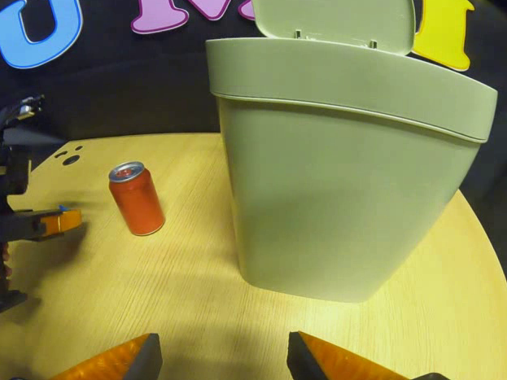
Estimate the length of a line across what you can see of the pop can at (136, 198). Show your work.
True span ≈ 6.0 cm
Edges: (117, 205), (157, 192)
Span in pixels = √((157 − 117)² + (205 − 192)²) = 42 px
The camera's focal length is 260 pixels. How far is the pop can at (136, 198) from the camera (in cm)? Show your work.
Distance from the camera = focal length × true span / span in pixels = 260 × 6.0 / 42 = 37.1 cm
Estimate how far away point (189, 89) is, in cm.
48.8
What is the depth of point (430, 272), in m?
0.26
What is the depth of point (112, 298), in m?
0.31
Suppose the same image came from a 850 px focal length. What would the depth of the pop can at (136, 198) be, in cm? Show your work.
Distance from the camera = focal length × true span / span in pixels = 850 × 6.0 / 42 = 121.4 cm
